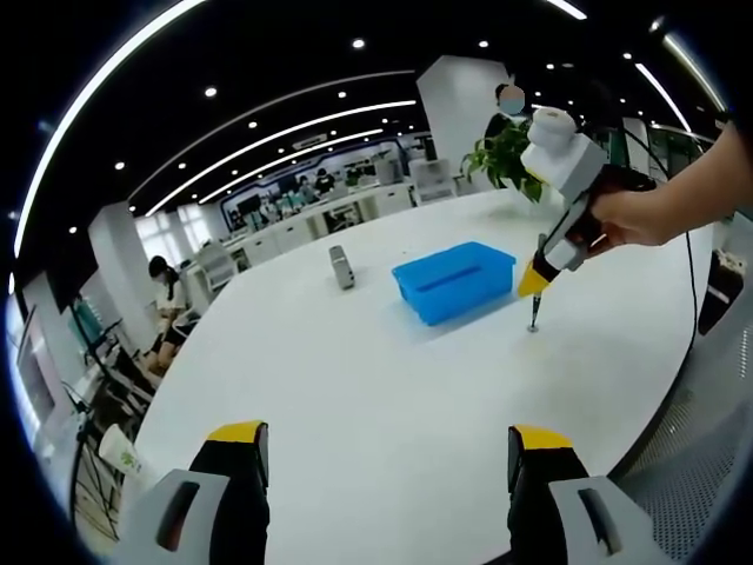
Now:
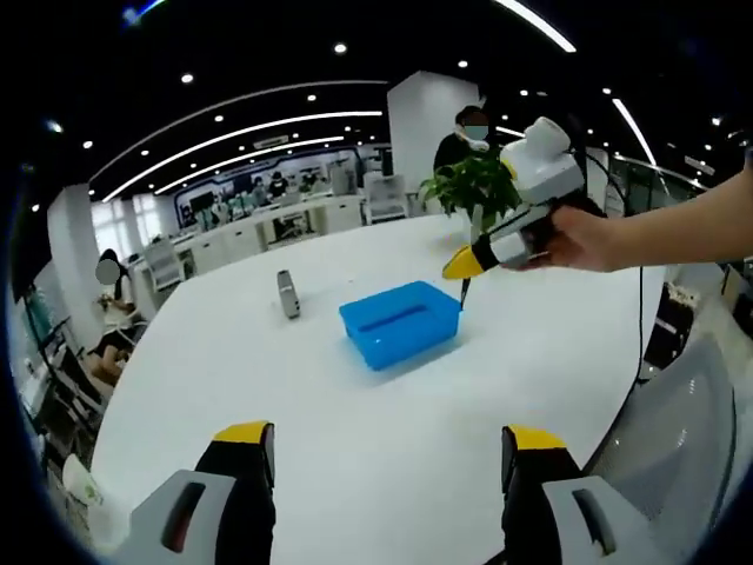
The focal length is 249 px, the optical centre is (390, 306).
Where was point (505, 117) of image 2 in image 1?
[538, 93]
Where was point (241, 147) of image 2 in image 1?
[281, 150]
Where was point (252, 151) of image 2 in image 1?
[292, 152]
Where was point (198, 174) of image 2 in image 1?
[241, 180]
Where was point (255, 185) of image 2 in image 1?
[301, 184]
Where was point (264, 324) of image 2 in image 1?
[318, 297]
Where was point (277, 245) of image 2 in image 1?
[329, 235]
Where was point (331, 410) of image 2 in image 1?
[384, 365]
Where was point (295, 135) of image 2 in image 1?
[333, 133]
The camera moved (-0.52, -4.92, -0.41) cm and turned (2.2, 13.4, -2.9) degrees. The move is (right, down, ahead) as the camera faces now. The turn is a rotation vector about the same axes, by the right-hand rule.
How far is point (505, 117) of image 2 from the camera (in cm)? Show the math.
Match in image 1: (538, 93)
Lens distortion: too large to triangulate
Depth by eye: about 358.9 cm
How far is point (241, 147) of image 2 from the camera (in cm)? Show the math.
Match in image 1: (281, 150)
Lens distortion: too large to triangulate
Depth by eye: about 369.6 cm
